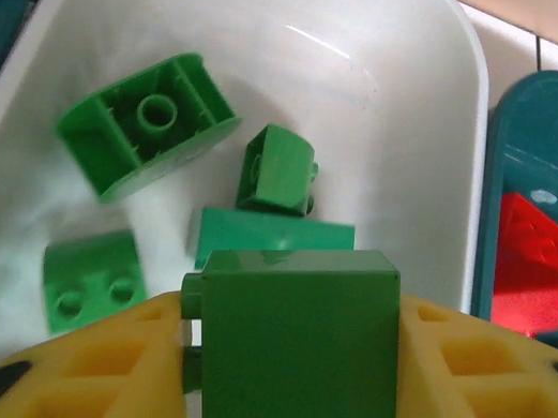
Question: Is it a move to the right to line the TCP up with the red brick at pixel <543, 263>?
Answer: yes

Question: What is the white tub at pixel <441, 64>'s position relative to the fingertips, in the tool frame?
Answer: 2.8 inches right, 1.1 inches up, 4.9 inches forward

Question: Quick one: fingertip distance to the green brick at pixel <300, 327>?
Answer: 0.6 inches

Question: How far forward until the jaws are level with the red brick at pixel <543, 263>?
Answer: 3.8 inches

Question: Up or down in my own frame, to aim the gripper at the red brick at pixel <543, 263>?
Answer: down

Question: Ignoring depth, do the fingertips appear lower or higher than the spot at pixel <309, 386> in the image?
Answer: higher

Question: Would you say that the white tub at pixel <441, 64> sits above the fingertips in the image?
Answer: yes

